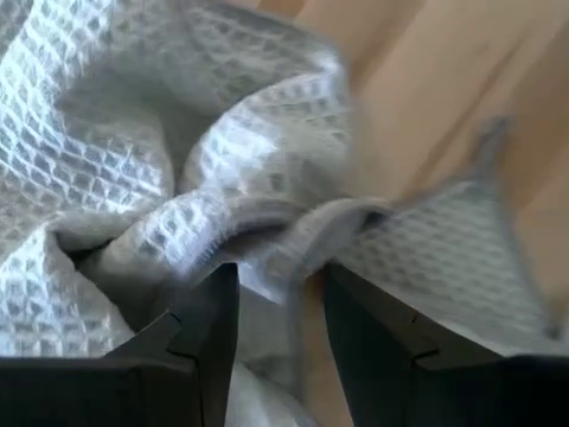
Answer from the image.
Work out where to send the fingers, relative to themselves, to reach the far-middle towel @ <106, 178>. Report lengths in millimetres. 64 mm left, 20 mm up, 42 mm forward
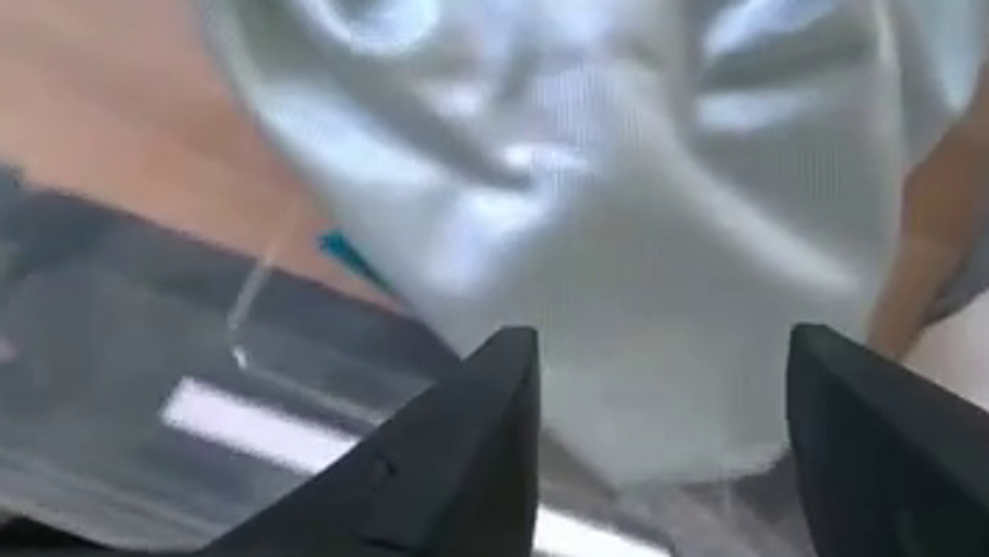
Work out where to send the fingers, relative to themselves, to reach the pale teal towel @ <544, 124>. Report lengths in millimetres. 21 mm left, 5 mm up, 90 mm forward
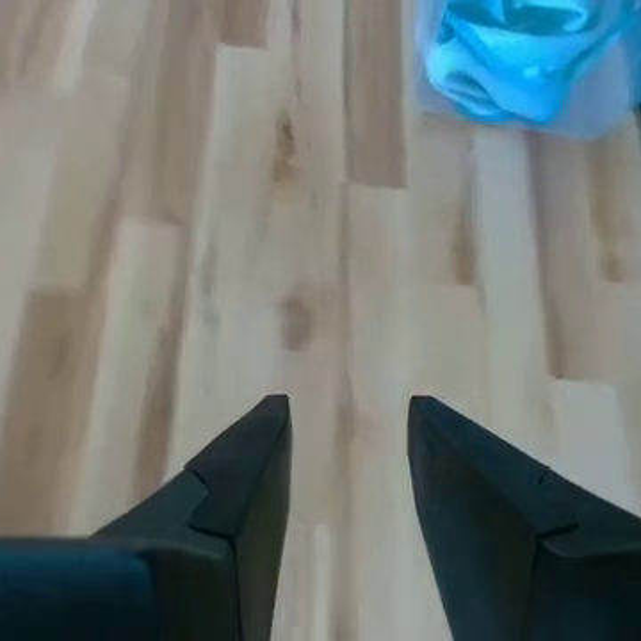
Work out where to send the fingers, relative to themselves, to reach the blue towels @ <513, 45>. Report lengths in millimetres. 116 mm right, 97 mm up, 287 mm forward
